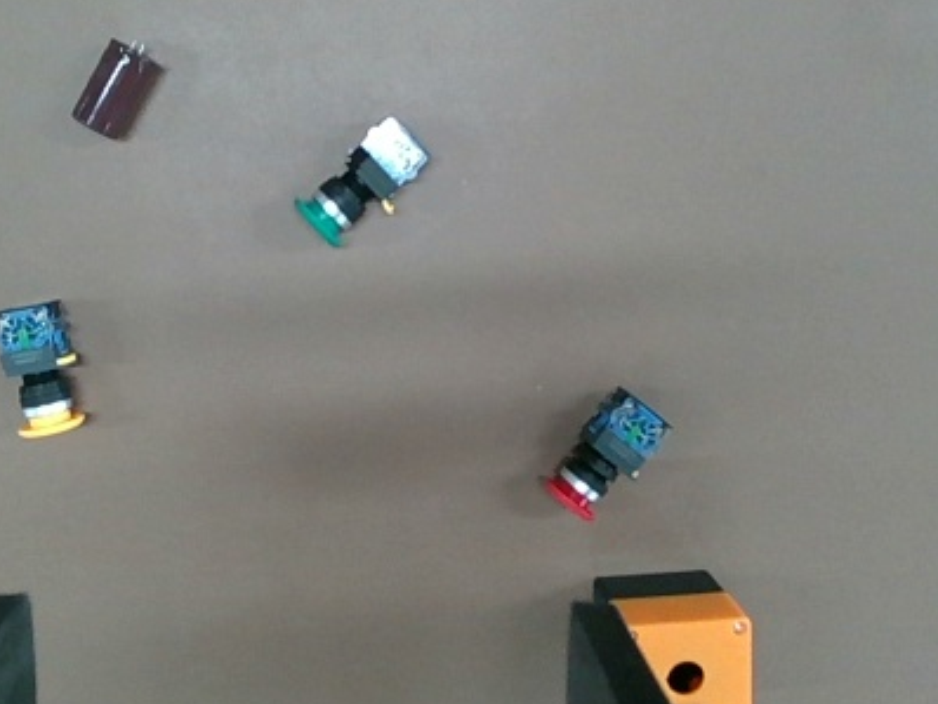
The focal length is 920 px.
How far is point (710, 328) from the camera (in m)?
0.562
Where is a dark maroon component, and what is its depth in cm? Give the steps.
Pixel: (123, 78)
Edge pixels: (95, 131), (143, 45)
Size in the image = sqrt((143 - 95)^2 + (131 - 45)^2) = 98 px
True size: about 5.6 cm
Distance from the camera = focal length * true size / size in the image = 920 * 5.6 / 98 = 52.6 cm
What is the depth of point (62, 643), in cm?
59.4
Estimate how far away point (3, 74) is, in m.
0.539
